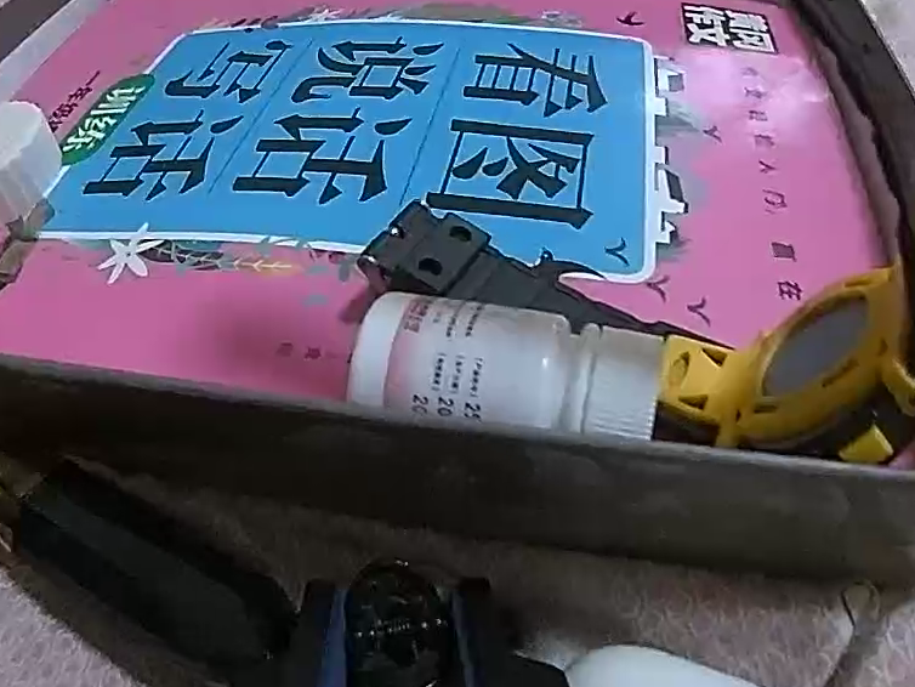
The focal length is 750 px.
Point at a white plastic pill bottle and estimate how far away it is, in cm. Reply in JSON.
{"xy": [432, 358], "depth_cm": 10.9}
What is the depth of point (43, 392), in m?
0.121
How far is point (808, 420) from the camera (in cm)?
9.6
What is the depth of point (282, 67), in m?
0.216
